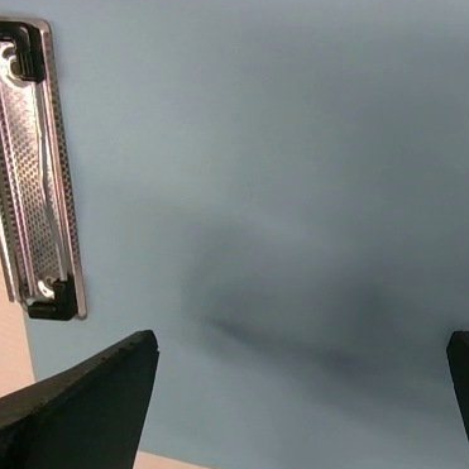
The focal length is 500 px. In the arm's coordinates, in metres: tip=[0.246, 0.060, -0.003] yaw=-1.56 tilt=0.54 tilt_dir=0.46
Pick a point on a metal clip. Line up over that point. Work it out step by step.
Metal clip: pixel (25, 171)
Spot straight below the gripper: (312, 326)
Offset right in the image ≈ -0.094 m
Offset up in the image ≈ 0.048 m
Image right, in the arm's axes = (cos(yaw), sin(yaw)) = (cos(-1.56), sin(-1.56)) = (0.011, -1.000)
Image up, in the arm's axes = (-sin(yaw), cos(yaw)) = (1.000, 0.011)
Move = offset right * image right + offset up * image up = -0.094 * (0.011, -1.000) + 0.048 * (1.000, 0.011) = (0.047, 0.095) m
New position = tip + move = (0.246, 0.060) + (0.047, 0.095) = (0.293, 0.155) m
Length of the move = sqrt(0.047^2 + 0.095^2) = 0.106 m
Already lined up (within 0.02 m)? 0.106 >= 0.02, so no
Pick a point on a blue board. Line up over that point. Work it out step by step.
Blue board: pixel (340, 152)
Spot straight below the gripper: (312, 326)
Offset right in the image ≈ 0.009 m
Offset up in the image ≈ 0.056 m
Image right, in the arm's axes = (cos(yaw), sin(yaw)) = (cos(-1.56), sin(-1.56)) = (0.011, -1.000)
Image up, in the arm's axes = (-sin(yaw), cos(yaw)) = (1.000, 0.011)
Move = offset right * image right + offset up * image up = 0.009 * (0.011, -1.000) + 0.056 * (1.000, 0.011) = (0.056, -0.008) m
New position = tip + move = (0.246, 0.060) + (0.056, -0.008) = (0.302, 0.052) m
Length of the move = sqrt(0.056^2 + (-0.008)^2) = 0.057 m
Already lined up (within 0.02 m)? 0.057 >= 0.02, so no
